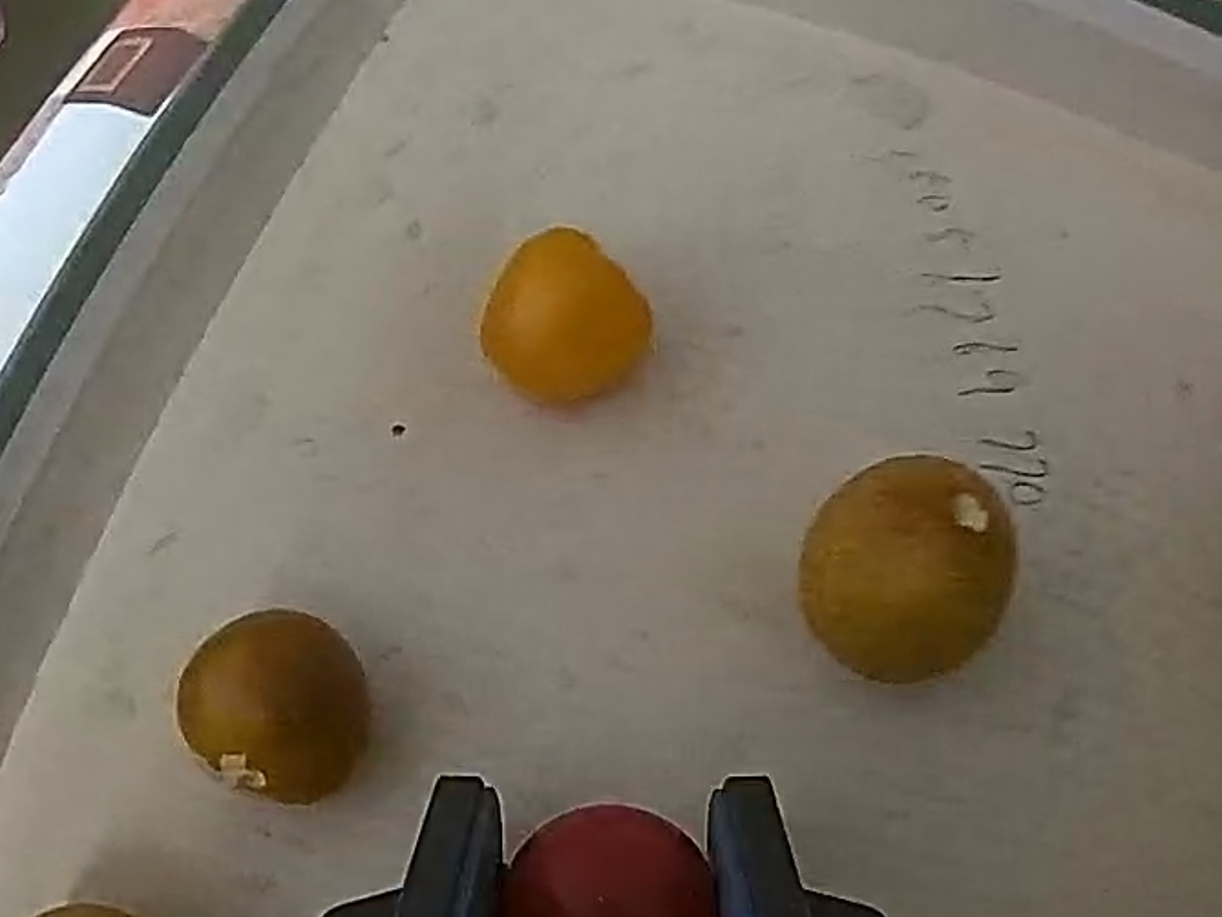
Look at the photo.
Please tell me the depth of the tray as seen from the camera. [mm] A rough figure will do. Answer in JSON.
Answer: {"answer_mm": 174}
In this image, is the orange at pixel 568,324 narrower than 10 mm? Answer in JSON.
Answer: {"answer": false}
What's the range from the camera to the orange at pixel 568,324, in mm? A rough figure will do. Answer in JSON.
Answer: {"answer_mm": 142}
